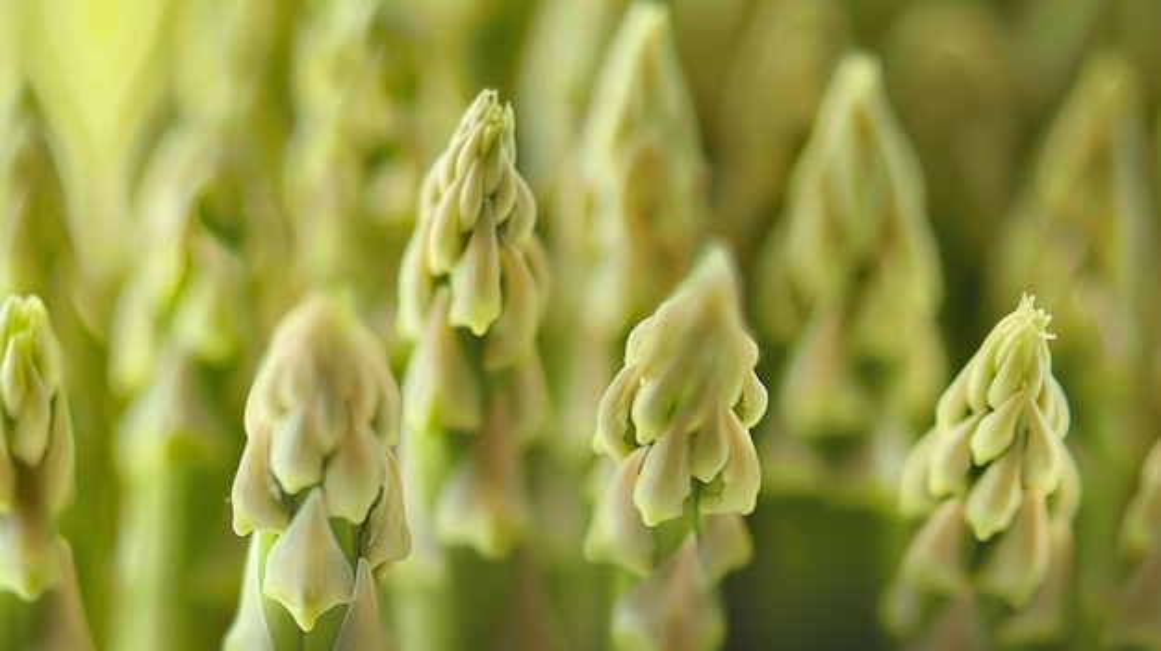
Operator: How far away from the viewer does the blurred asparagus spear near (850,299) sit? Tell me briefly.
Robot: Looks like 21.2 cm.
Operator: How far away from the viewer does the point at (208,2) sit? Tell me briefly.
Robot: Looks like 22.4 cm.
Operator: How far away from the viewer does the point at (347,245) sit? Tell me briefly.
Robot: Looks like 21.7 cm.
